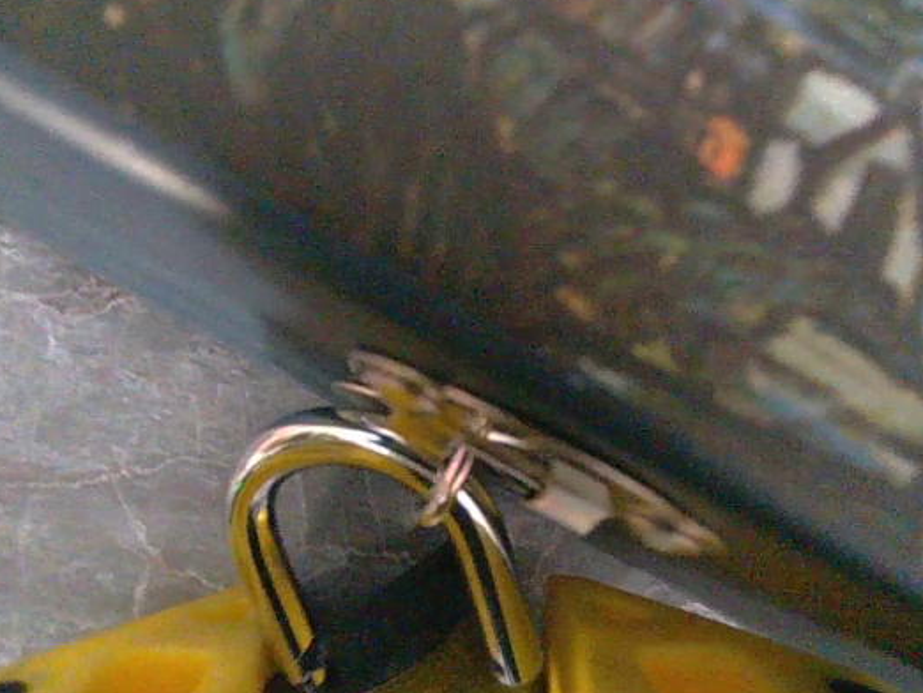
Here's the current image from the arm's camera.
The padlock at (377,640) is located 1.8 cm from the end effector's fingertips.
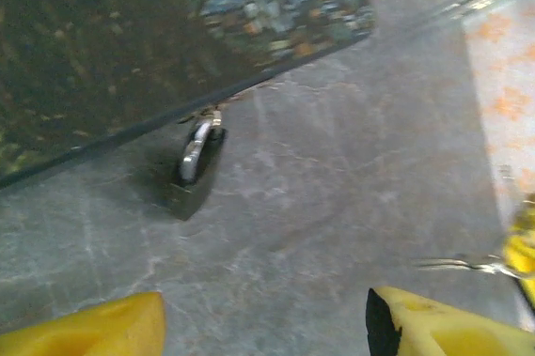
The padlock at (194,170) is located 5.5 cm from the end effector's fingertips.
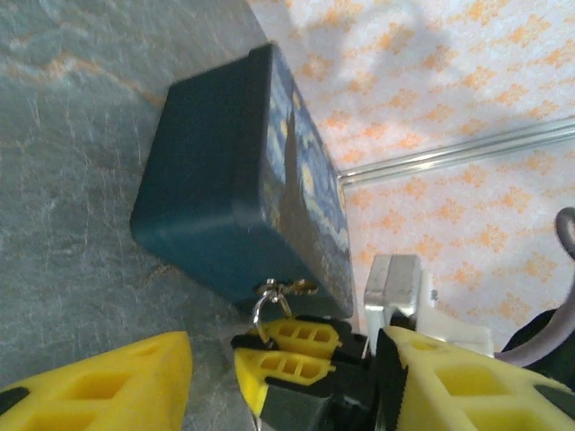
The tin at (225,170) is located 9.3 cm from the end effector's fingertips.
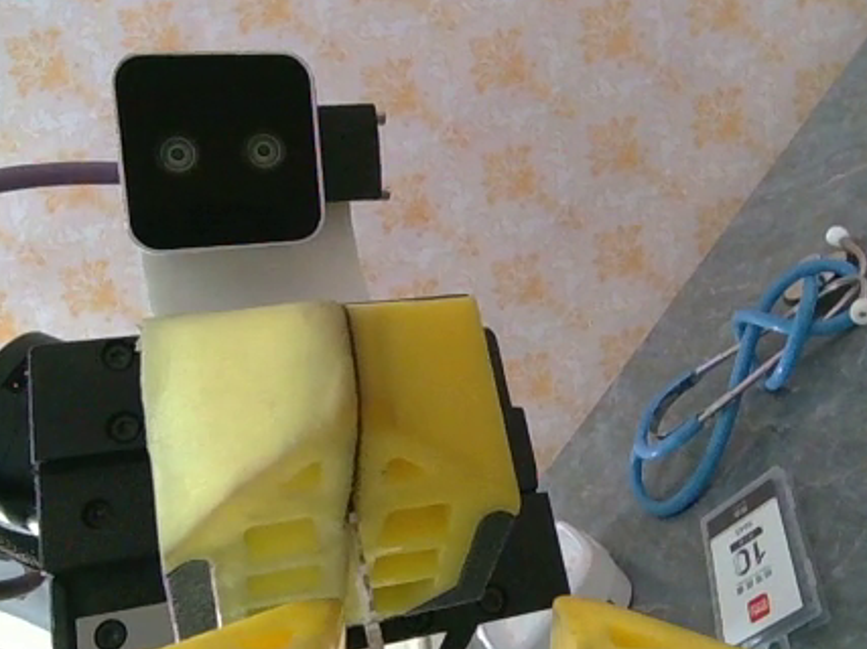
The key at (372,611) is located 3.5 cm from the end effector's fingertips.
